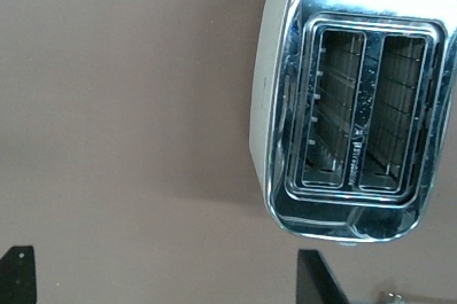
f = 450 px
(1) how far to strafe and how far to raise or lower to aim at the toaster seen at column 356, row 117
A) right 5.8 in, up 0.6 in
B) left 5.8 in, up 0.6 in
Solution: A)
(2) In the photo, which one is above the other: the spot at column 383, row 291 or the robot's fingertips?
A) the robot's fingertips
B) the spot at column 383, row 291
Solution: A)
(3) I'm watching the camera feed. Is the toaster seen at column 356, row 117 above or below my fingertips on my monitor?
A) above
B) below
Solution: A)
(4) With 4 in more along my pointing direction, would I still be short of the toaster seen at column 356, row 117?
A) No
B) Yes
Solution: B)
